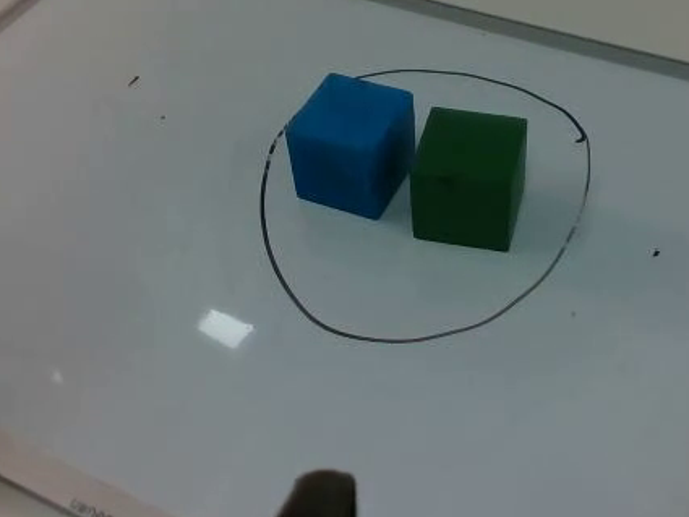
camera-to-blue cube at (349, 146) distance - 19.2 inches
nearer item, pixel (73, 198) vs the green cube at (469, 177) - The green cube at (469, 177)
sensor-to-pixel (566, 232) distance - 19.9 inches
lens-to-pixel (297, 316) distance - 19.1 inches
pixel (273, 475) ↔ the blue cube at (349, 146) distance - 6.5 inches
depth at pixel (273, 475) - 16.8 inches
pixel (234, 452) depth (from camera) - 17.2 inches
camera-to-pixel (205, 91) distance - 24.0 inches
